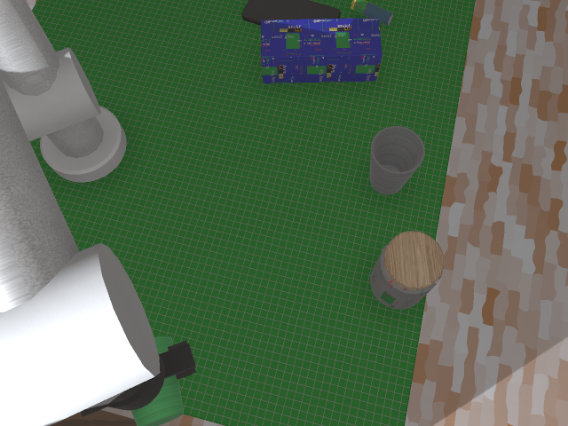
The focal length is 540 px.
the jar near (x=406, y=270) distance from lens - 63 cm
true distance the spot at (x=487, y=27) to the jar near (x=406, y=270) - 148 cm
camera depth of the spot at (x=90, y=5) - 93 cm
viewer distance to the battery near (x=372, y=11) - 90 cm
measured depth of the box near (x=320, y=50) - 81 cm
est. distance the box near (x=320, y=50) to the battery near (x=372, y=11) - 16 cm
sensor-to-cup near (x=396, y=157) distance - 79 cm
est. distance the spot at (x=402, y=202) to the spot at (x=170, y=110) - 39 cm
